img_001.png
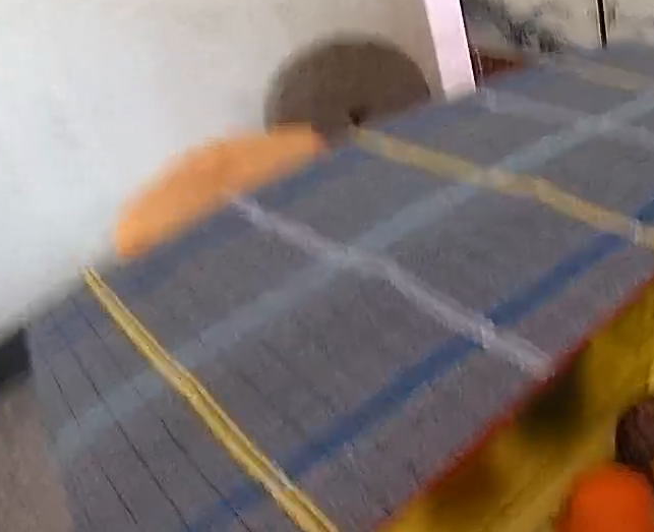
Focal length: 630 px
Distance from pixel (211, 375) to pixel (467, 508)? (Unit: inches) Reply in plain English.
Estimated: 6.2 inches.

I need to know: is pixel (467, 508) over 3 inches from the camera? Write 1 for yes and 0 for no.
1

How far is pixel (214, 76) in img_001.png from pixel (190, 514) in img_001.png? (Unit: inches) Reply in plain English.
approx 56.9 inches

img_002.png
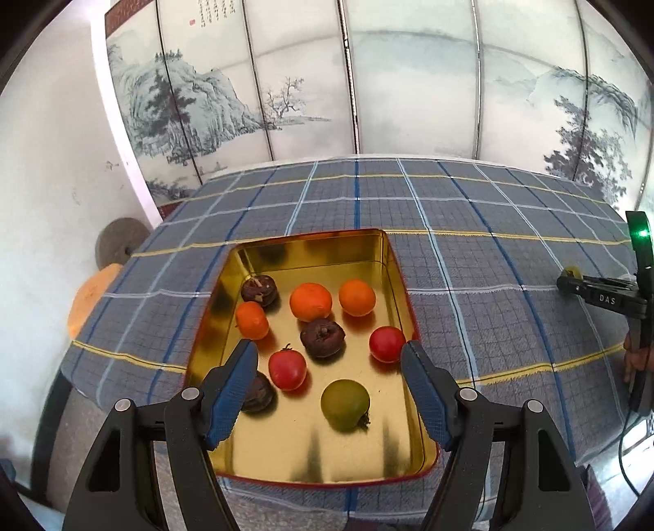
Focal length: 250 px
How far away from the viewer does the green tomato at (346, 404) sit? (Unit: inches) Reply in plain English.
Estimated at 6.1 inches.

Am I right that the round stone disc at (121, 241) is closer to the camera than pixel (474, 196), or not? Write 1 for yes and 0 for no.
0

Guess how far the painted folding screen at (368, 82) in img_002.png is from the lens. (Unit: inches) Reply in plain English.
Looks like 27.4 inches.

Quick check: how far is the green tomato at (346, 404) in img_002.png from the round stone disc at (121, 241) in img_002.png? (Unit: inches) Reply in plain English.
Somewhere around 65.6 inches.

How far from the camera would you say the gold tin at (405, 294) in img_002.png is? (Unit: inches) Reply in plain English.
Its depth is about 7.7 inches.

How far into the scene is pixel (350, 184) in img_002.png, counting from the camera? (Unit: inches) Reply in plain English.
The depth is 18.3 inches.

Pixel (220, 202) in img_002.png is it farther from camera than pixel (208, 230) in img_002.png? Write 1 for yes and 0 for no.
1

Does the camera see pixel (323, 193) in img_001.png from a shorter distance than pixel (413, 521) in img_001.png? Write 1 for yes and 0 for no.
0

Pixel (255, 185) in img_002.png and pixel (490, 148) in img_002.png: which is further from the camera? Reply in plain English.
pixel (490, 148) in img_002.png

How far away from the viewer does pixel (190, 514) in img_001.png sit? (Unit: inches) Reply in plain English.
8.6 inches, roughly.

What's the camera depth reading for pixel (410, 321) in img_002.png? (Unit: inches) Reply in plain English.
That's 7.3 inches.

